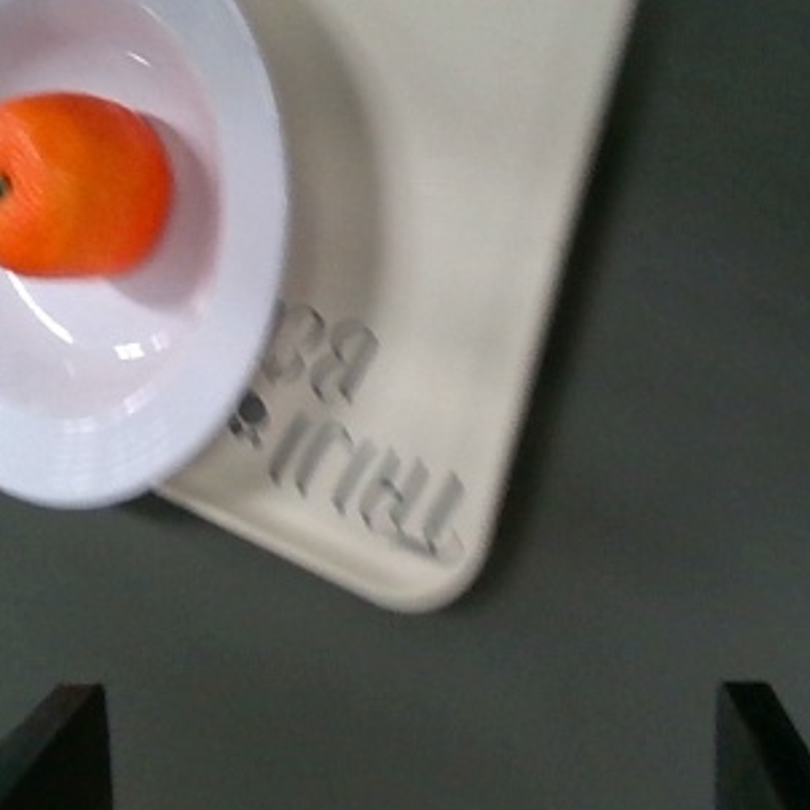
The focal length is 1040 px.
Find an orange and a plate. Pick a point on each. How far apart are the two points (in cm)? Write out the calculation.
Orange: at (63, 172), depth ~ 34.8 cm
Plate: at (73, 390), depth ~ 40.7 cm
Gap in the image plane ~ 7.8 cm
Depth gap = 40.7 - 34.8 = 5.9 cm
Total distance = sqrt(gap in the image plane**2 + depth gap**2) = sqrt(7.8**2 + 5.9**2) = 9.8 cm
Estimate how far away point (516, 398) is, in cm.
33.2
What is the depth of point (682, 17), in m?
0.307
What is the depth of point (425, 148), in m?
0.345
